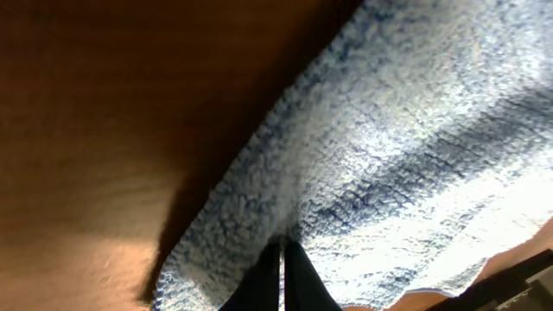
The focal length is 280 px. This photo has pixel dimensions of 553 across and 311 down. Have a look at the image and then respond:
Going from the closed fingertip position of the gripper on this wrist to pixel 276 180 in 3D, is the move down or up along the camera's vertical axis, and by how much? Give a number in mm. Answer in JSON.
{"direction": "up", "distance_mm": 27}

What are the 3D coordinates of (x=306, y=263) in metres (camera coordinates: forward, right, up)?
(0.076, 0.007, -0.029)

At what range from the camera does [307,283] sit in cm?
6.4

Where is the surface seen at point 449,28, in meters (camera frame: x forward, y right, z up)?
(0.071, 0.044, 0.033)

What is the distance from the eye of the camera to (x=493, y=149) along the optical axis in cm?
11.4

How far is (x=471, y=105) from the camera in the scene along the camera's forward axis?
0.094 meters

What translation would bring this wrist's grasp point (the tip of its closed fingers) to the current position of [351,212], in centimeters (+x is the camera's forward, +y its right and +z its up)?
(0.3, 2.6, 1.4)

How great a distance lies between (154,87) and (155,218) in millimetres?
34

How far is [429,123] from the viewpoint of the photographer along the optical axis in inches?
3.54

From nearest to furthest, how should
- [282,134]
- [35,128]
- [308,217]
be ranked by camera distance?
[35,128] → [282,134] → [308,217]

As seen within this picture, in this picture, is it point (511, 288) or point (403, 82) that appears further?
point (511, 288)

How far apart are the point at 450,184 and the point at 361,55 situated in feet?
0.251

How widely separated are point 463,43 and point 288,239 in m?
0.077

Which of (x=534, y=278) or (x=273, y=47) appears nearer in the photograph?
(x=273, y=47)

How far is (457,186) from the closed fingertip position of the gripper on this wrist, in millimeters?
81

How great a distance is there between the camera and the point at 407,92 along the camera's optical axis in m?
0.078

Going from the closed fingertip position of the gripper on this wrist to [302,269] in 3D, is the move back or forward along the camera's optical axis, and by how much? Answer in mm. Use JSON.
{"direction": "back", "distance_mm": 24}

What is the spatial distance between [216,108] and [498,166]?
0.127 meters

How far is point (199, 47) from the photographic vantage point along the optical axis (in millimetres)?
47

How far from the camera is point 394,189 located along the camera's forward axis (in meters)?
0.101

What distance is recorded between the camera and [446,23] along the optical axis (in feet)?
0.228

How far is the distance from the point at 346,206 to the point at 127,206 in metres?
0.066

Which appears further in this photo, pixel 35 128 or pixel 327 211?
pixel 327 211

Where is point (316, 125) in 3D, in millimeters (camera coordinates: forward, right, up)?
(73, 10, 8)

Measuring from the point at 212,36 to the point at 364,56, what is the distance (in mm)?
37

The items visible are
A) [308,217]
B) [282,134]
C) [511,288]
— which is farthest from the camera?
[511,288]

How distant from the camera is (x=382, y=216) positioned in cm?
10.7
